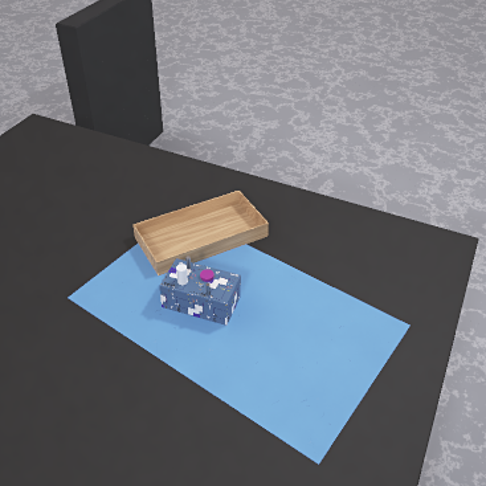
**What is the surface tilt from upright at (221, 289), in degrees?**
90°.

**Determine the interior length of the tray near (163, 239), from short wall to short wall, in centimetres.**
24.5 centimeters.

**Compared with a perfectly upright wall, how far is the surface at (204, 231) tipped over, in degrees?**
90°.

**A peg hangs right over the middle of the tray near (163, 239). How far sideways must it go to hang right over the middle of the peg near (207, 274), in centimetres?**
17.6 centimeters.

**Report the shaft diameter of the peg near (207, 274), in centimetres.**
2.5 centimeters.

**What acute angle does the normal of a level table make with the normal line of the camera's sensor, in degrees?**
48°.

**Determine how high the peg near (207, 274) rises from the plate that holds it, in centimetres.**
0.6 centimeters.

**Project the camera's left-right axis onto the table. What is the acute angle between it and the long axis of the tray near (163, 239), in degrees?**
29°.

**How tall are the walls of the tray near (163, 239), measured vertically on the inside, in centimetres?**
3.5 centimeters.

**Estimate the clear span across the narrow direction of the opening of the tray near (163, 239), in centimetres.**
12.3 centimeters.

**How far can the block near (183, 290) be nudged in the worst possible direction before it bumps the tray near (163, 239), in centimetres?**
2.9 centimeters.

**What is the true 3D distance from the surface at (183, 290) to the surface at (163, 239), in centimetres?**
21.6 centimeters.

